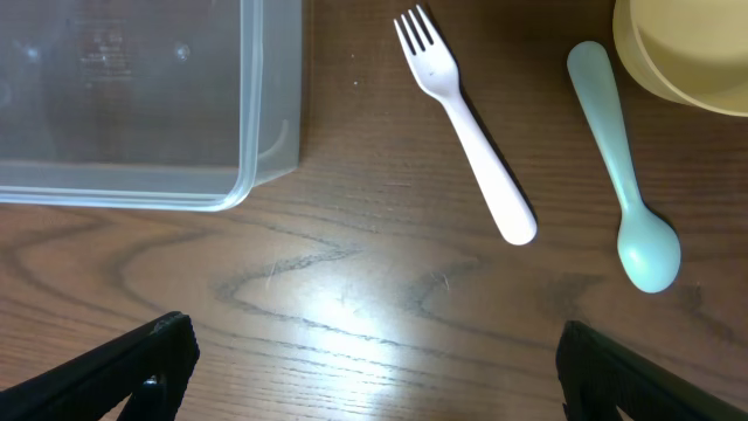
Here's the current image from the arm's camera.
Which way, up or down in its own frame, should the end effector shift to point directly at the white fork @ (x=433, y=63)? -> In the tool frame, pointing straight at the white fork @ (x=433, y=63) requires the gripper to move up.
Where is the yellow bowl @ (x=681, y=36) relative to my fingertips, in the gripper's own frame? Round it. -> The TCP reaches the yellow bowl @ (x=681, y=36) after a tool-frame translation of 18 centimeters right, 7 centimeters up and 17 centimeters forward.
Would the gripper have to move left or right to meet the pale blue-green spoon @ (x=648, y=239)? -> Pretty sure it's right.
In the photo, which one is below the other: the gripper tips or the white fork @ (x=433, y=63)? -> The gripper tips appear below the white fork @ (x=433, y=63) in the photo.
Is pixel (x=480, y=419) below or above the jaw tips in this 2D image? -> Pixel (x=480, y=419) appears below the jaw tips in the 2D image.
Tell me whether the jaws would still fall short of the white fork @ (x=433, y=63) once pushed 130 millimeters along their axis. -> yes
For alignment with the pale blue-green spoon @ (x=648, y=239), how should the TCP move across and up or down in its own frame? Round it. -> The gripper should go 17 centimeters right and 4 centimeters down.
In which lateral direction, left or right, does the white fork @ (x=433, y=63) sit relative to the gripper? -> Easy: right.
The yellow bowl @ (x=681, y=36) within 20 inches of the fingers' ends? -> yes
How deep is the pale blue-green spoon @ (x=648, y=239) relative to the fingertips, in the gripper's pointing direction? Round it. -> Approx. 13 centimeters.
